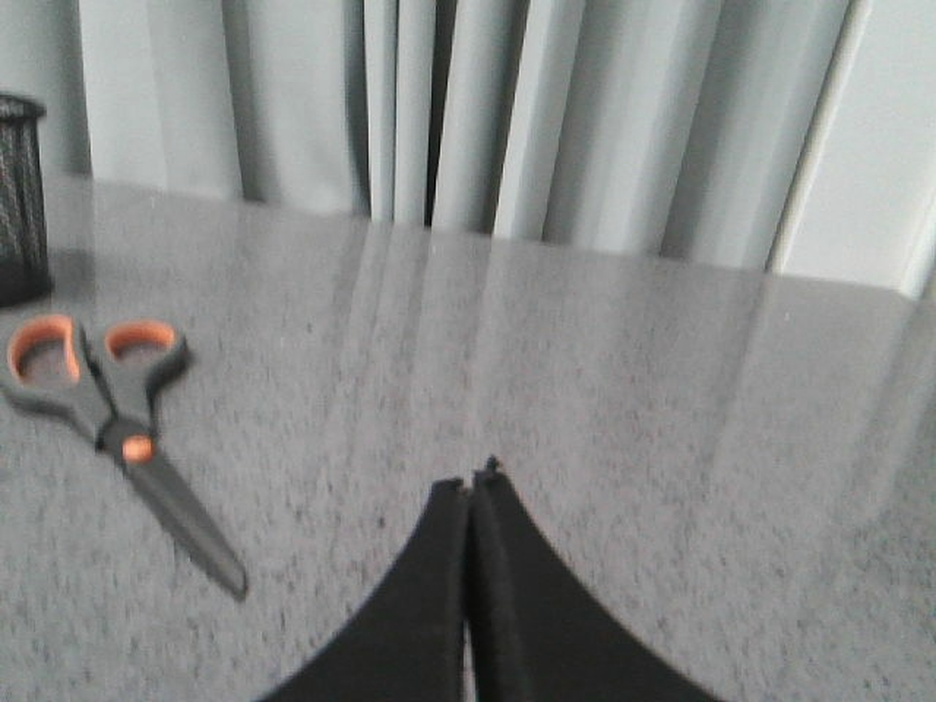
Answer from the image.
The left/right displacement of the scissors near (106, 391) relative to the tool tip is 154 millimeters left.
The along-axis distance from the fingertips to the scissors near (106, 391) works out to 182 millimeters.
